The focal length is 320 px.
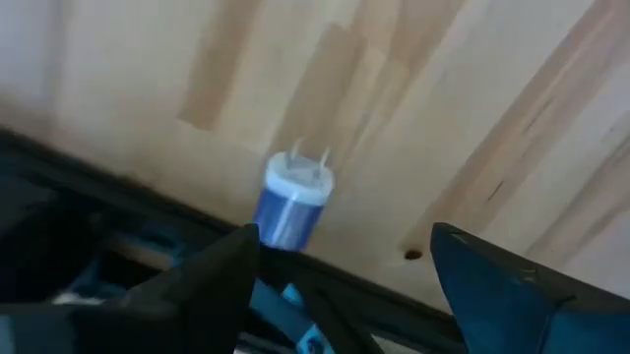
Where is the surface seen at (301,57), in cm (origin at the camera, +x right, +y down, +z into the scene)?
(-0.7, -5.1, 13.3)

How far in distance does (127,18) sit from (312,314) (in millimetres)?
149

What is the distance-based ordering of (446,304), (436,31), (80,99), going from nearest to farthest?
(436,31)
(80,99)
(446,304)

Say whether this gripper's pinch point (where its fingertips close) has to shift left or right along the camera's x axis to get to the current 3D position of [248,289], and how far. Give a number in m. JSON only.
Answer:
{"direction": "left", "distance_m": 0.030}

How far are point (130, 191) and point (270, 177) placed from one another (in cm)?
8.1

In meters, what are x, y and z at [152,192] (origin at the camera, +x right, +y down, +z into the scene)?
(-0.086, 0.007, 0.165)

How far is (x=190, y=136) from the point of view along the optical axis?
0.153 meters

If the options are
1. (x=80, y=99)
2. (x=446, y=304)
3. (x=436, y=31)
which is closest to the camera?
(x=436, y=31)

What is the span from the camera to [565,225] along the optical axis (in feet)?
0.544

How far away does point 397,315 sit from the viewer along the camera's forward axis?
17.7 centimetres

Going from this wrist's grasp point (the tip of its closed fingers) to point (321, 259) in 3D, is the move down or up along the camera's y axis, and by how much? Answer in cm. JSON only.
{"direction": "down", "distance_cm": 2.7}

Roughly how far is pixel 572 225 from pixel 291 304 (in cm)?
15.1

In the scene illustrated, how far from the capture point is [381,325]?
0.560ft

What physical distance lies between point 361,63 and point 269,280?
0.361ft

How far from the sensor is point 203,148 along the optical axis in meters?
0.156

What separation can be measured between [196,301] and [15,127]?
0.536 feet

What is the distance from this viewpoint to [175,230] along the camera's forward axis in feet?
0.504

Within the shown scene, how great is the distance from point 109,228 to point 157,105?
65mm

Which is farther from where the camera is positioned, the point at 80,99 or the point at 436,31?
the point at 80,99

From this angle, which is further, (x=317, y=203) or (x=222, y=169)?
(x=222, y=169)

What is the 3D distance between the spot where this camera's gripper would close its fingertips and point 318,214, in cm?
3.0

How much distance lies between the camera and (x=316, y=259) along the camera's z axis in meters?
0.181

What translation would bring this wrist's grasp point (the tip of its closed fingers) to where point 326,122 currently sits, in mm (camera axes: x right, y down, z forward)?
(-6, -45, 37)

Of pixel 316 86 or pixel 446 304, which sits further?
pixel 446 304

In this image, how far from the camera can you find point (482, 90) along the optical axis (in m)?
0.136

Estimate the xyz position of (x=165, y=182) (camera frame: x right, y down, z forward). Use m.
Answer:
(-0.079, 0.001, 0.166)

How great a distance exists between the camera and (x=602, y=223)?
0.164m
